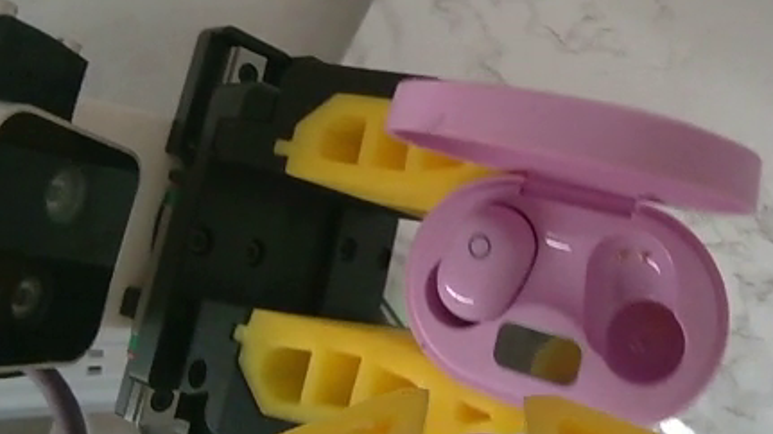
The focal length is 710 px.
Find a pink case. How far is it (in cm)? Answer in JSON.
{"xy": [623, 282], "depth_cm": 12.3}
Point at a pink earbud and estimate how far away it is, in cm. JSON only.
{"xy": [483, 269], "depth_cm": 12.4}
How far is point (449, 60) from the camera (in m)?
0.598
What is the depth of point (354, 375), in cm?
14.1
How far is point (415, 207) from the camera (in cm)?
15.3
